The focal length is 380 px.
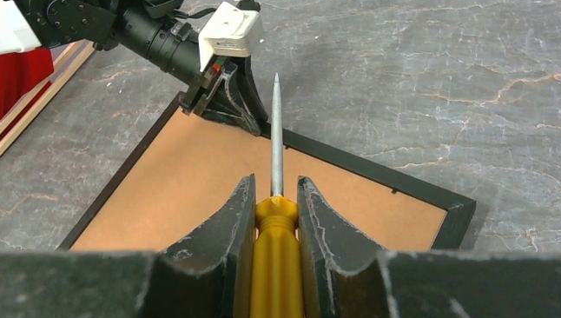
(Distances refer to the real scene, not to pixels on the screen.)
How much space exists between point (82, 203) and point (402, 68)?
0.508 metres

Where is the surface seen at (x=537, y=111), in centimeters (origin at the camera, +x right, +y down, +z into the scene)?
(26.9, -5.0, 38.6)

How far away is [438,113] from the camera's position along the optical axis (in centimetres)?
42.8

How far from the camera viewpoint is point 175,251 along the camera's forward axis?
0.077 meters

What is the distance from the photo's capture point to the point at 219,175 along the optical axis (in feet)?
1.585

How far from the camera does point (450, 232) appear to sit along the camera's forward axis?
344mm

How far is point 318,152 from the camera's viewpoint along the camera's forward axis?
44.0 cm

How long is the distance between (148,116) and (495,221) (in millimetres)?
519

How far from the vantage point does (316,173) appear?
0.430 meters

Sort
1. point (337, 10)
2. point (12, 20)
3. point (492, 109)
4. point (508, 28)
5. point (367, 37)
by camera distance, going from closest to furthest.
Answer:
point (12, 20) → point (492, 109) → point (508, 28) → point (367, 37) → point (337, 10)

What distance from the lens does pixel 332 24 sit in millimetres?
568

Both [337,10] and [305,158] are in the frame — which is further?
[337,10]

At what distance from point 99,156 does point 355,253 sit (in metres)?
0.629

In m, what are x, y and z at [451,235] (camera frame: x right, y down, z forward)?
(0.156, 0.070, 0.343)

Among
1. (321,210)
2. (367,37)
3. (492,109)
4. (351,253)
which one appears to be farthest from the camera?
(367,37)

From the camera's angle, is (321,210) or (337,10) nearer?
(321,210)

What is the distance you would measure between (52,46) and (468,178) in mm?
434

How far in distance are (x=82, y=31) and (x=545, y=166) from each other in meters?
0.468

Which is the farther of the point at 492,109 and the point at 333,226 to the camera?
the point at 492,109

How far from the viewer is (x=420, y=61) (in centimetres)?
47.2

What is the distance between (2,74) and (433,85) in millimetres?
725

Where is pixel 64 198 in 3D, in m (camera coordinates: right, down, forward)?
(-0.346, 0.063, 0.603)

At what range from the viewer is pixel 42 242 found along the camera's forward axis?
0.571 meters
